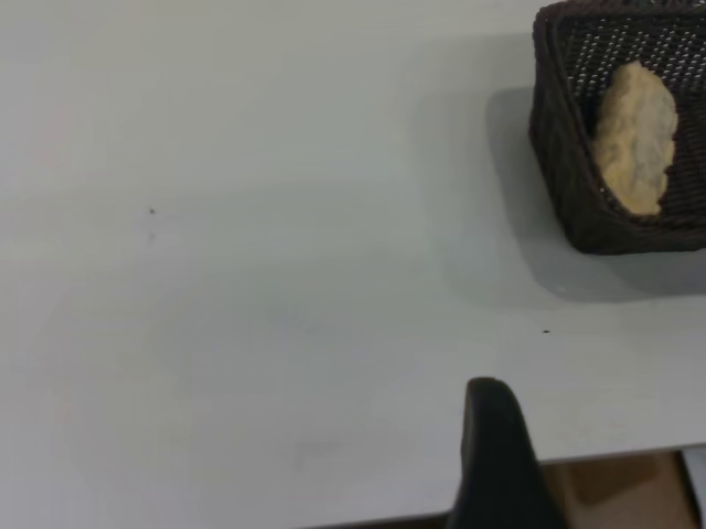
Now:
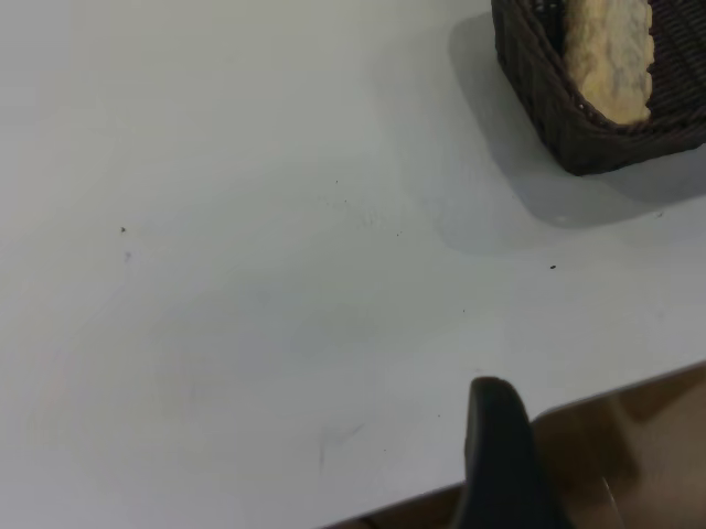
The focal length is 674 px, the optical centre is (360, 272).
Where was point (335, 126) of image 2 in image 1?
[368, 160]
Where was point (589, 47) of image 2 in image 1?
[617, 139]
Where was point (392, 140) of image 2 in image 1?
[418, 184]
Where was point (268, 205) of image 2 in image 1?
[292, 220]
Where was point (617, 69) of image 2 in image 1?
[638, 164]
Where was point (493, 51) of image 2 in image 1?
[526, 123]
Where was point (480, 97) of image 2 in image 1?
[506, 163]
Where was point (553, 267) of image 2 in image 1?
[546, 331]
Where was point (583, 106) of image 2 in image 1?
[603, 190]
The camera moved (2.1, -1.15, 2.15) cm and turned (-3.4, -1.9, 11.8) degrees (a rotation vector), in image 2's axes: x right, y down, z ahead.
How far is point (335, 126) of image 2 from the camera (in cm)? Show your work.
Match in image 1: (368, 160)
Lens distortion: small
With the camera's turn undone = (368, 160) rotated by (3.4, 1.9, -11.8) degrees = (363, 117)
Disparity in x = 363 - 335 = 28 px
Pixels from centre = 363 - 360 = 3 px
Depth = (focal length × move right - pixels from centre × move ahead) / disparity = (674 × 2.1 - 3 × 2.15) / 28 = (1415.4 - 6.45) / 28 = 1408.95 / 28 = 50.3 cm
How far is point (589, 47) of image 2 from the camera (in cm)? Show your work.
Match in image 1: (617, 139)
Lens distortion: small
With the camera's turn undone = (617, 139) rotated by (3.4, 1.9, -11.8) degrees = (609, 41)
Disparity in x = 609 - 589 = 20 px
Pixels from centre = 609 - 360 = 249 px
Depth = (focal length × move right - pixels from centre × move ahead) / disparity = (674 × 2.1 - 249 × 2.15) / 20 = (1415.4 - 535.35) / 20 = 880.05 / 20 = 44.0 cm
